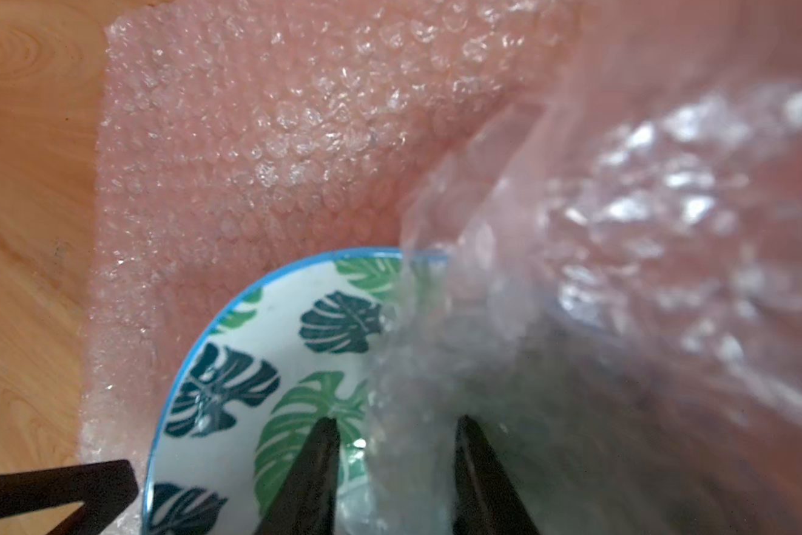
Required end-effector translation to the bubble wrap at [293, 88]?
4.0 centimeters to the left, 5.7 centimeters up and 9.1 centimeters forward from the fingertips.
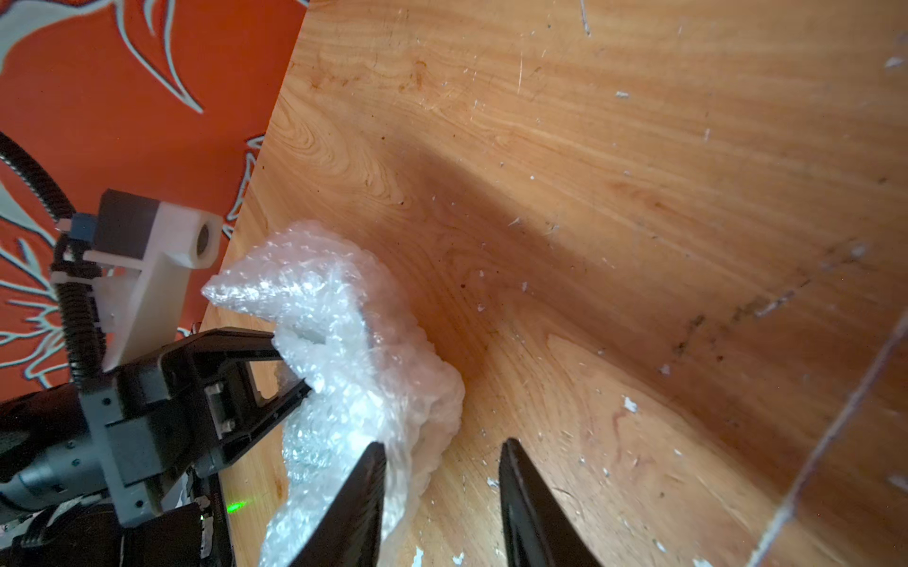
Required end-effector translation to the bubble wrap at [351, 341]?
4.0 centimeters to the left, 0.6 centimeters up and 4.6 centimeters forward from the fingertips.
